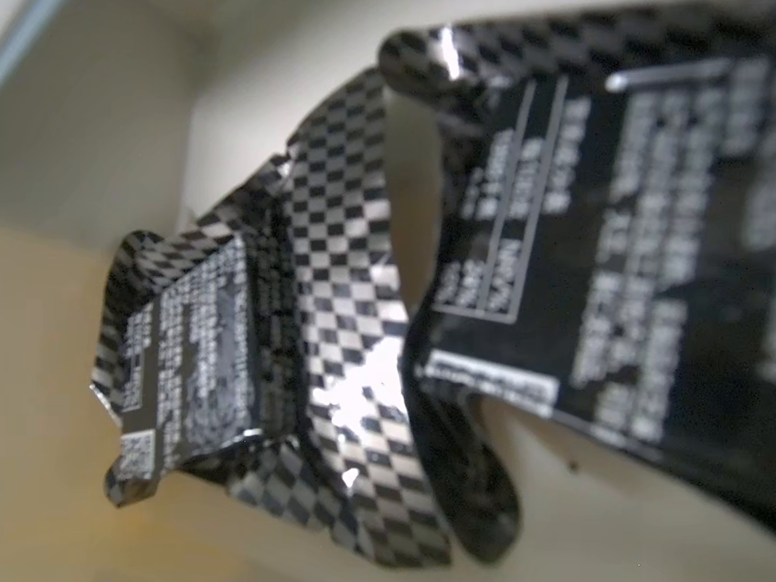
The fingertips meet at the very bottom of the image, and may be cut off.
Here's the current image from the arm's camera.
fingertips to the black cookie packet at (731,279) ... 0.083 m
